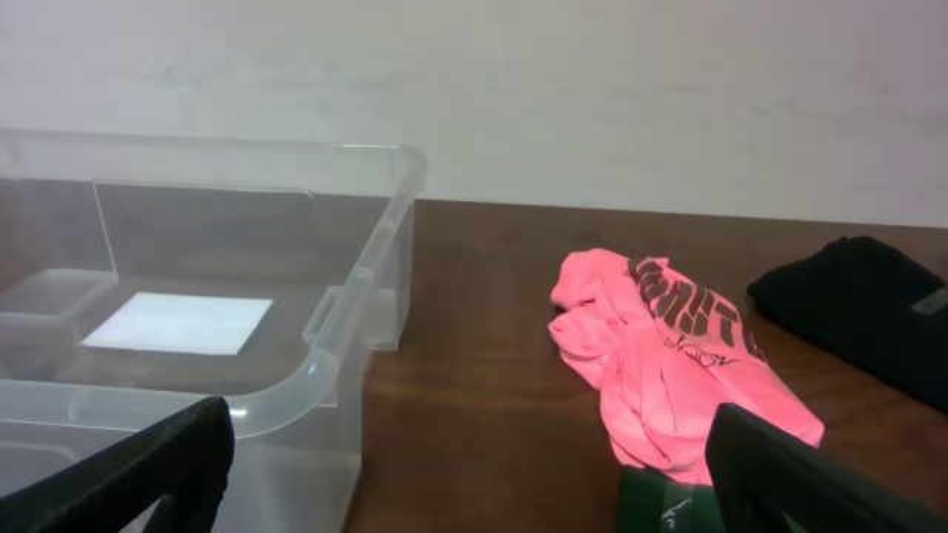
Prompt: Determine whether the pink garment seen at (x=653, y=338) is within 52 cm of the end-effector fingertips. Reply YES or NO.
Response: YES.

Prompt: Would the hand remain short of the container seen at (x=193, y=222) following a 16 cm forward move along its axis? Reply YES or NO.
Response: YES.

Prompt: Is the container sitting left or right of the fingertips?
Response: Left.

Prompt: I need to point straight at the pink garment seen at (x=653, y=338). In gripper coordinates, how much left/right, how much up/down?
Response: 12.3 cm right; 10.8 cm down.

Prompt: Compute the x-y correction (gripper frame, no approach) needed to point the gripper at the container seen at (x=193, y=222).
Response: 23.8 cm left; 6.6 cm down.

